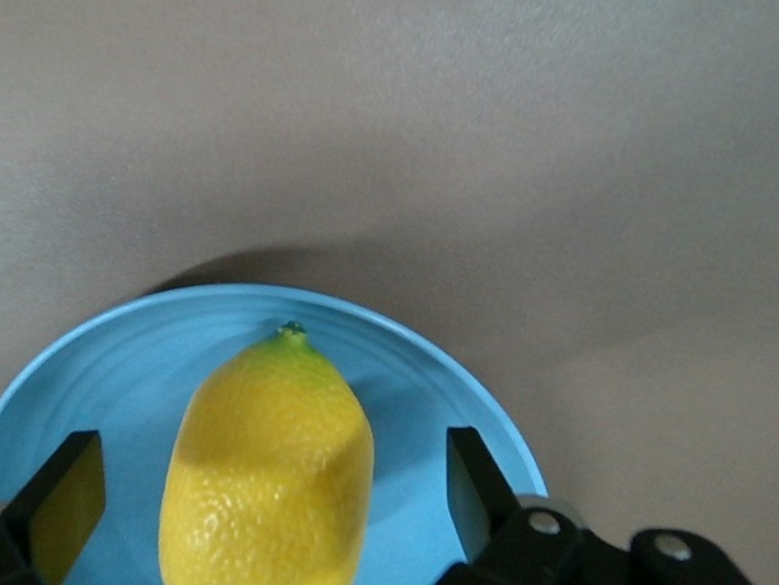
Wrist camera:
1. When the blue plate at pixel (121, 377) is dragged toward the photo's centre, which side of it leads, right or left?
right
2. Would the lemon be right of centre in a horizontally flipped copy of this image?
yes
